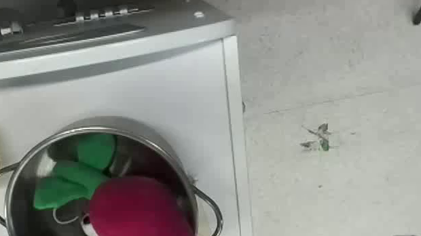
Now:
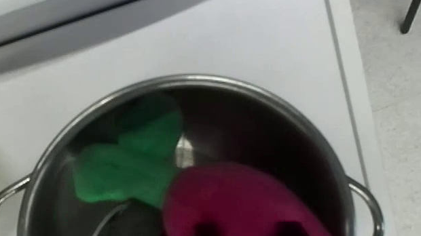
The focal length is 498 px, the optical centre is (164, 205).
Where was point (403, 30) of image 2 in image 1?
[415, 22]
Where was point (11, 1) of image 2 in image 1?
[18, 71]
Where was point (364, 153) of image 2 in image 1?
[236, 176]
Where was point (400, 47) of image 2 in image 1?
[409, 37]
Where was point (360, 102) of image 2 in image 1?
[237, 144]
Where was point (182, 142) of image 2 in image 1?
[119, 150]
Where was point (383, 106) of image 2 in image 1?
[380, 89]
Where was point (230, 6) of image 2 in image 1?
[162, 71]
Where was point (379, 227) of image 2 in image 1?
[216, 227]
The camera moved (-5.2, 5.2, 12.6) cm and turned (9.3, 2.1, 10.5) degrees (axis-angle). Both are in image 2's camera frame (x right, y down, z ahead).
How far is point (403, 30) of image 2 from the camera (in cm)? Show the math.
Same point in image 1: (415, 22)
Lens distortion: small
Corrected for the turn = (415, 22) rotated by (-9.3, -2.1, -10.5) degrees = (353, 74)
Parallax in x = 353 - 403 = -50 px
Pixels from centre = 353 - 164 = 189 px
Depth = (focal length × move right - pixels from centre × move ahead) / parallax = (498 × (-5.2) - 189 × 12.6) / (-50) = (-2589.6 - 2381.4) / (-50) = -4971 / (-50) = 99.4 cm
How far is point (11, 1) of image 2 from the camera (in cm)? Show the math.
Same point in image 1: (18, 71)
Lens distortion: small
Corrected for the turn = (18, 71) rotated by (-9.3, -2.1, -10.5) degrees = (-12, 183)
Parallax in y = 183 - 1 = 182 px
Pixels from centre = 183 - 205 = -22 px
Depth = (focal length × move down - pixels from centre × move ahead) / parallax = (498 × 5.2 - (-22) × 12.6) / 182 = (2589.6 - (-277.2)) / 182 = 2866.8 / 182 = 15.8 cm
